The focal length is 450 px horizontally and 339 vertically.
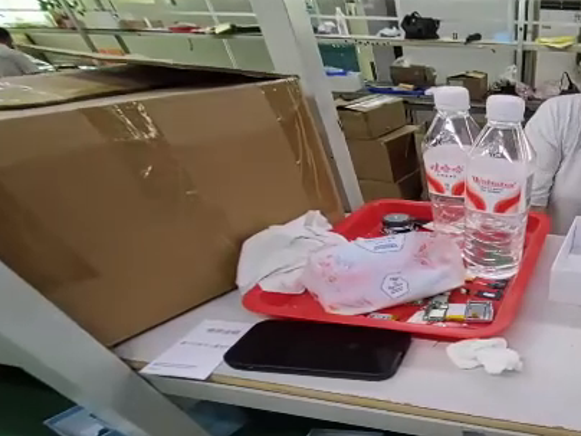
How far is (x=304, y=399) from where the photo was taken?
386 mm

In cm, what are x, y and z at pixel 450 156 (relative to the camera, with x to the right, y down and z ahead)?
(14.8, -8.8, 48.1)

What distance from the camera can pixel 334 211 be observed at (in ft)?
2.110

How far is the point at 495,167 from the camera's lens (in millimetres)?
416

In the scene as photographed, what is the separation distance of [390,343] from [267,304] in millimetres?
133

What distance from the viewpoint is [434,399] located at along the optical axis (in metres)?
0.330

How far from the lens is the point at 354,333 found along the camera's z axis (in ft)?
1.439

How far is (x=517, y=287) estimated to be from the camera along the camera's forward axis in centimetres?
43.2

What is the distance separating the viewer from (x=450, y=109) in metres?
0.478

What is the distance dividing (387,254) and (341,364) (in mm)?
146

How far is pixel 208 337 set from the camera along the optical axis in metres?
0.494

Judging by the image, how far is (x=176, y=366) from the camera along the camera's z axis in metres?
0.460

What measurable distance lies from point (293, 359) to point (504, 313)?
21.0 cm

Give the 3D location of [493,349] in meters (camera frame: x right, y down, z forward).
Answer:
(0.151, 0.134, 0.344)

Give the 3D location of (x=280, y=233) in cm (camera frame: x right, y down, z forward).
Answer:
(-1.2, 2.1, 55.6)

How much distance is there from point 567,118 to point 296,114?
0.594 m
